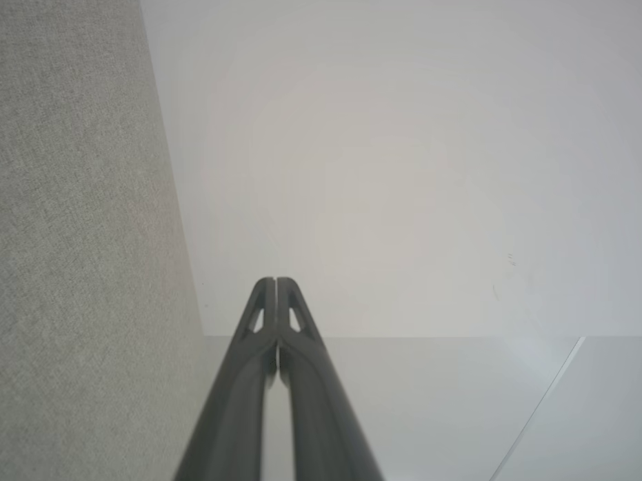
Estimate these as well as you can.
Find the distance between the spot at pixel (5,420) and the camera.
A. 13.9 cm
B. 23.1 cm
A

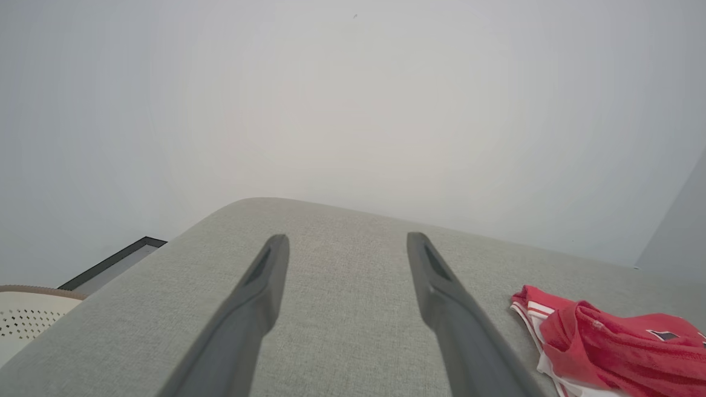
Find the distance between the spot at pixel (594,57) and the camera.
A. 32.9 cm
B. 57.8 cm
B

